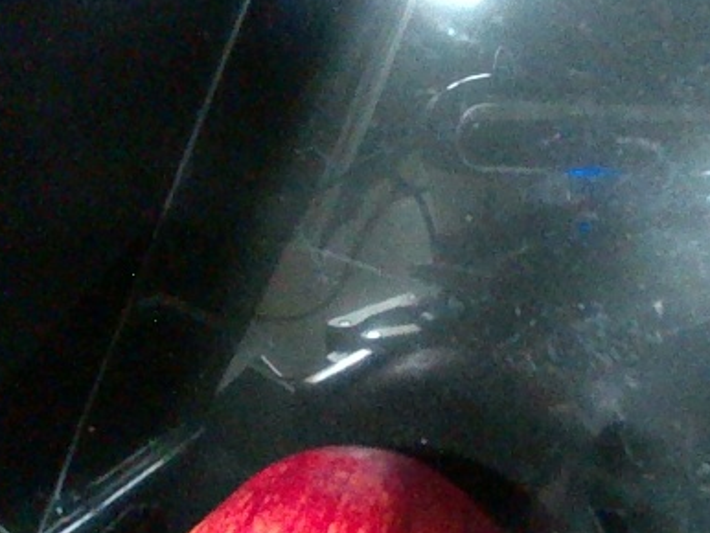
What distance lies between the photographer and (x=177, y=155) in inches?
6.74

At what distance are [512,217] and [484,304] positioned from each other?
0.02 meters

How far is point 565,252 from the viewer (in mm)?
145

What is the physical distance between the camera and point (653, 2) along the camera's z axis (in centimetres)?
13.2

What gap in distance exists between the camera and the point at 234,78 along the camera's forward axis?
0.17 metres

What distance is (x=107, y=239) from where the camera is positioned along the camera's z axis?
16.8 cm

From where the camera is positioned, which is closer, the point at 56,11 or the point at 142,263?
the point at 56,11

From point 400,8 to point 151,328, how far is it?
99mm

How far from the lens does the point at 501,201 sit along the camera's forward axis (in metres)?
0.15

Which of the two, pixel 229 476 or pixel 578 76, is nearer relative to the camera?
pixel 578 76

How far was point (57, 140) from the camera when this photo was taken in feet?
0.46

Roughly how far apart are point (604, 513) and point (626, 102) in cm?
8.5

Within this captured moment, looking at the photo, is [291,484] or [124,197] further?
[124,197]

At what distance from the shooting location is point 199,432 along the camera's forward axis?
0.611ft

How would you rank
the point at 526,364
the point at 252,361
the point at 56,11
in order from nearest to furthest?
the point at 56,11 < the point at 526,364 < the point at 252,361

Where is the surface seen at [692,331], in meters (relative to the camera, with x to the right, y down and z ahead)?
(0.069, 0.013, 0.139)

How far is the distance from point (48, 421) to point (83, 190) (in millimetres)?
70

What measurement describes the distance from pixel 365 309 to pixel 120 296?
0.208ft

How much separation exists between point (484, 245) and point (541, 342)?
0.02m

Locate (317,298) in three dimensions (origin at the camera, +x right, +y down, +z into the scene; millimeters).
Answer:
(-8, 8, 168)

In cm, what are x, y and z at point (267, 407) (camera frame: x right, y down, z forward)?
(-2.1, 3.5, 17.7)

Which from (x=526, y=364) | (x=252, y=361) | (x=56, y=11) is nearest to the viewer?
(x=56, y=11)

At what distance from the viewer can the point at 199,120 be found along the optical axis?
6.69 inches
